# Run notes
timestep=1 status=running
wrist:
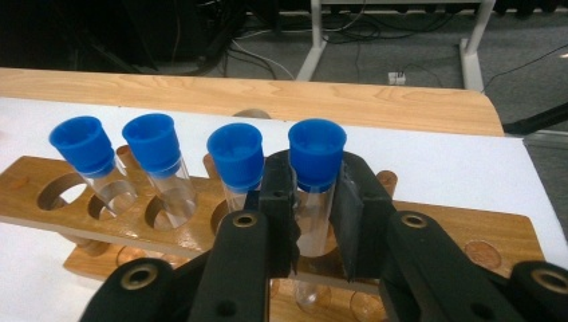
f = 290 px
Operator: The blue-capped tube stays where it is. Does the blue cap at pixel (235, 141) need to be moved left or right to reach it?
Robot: left
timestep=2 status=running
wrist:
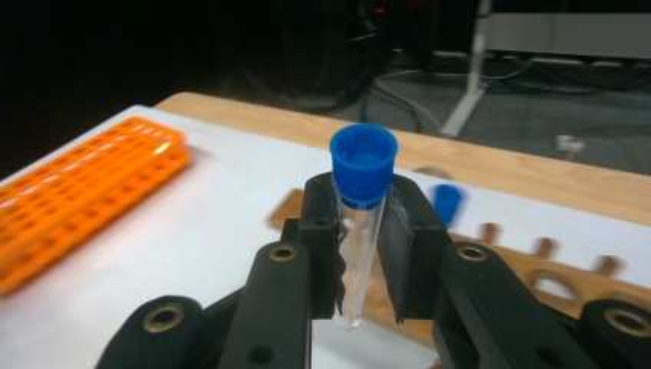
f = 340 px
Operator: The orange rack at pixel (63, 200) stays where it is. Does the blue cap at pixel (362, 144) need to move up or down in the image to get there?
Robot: down
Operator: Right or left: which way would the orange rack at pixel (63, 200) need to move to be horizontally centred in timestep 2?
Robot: right
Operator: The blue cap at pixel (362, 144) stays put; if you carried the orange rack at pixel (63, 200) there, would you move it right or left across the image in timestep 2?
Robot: right
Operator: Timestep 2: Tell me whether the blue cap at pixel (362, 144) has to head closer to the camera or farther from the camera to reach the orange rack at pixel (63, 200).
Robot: farther
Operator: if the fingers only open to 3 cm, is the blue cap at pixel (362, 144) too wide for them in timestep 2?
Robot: nope
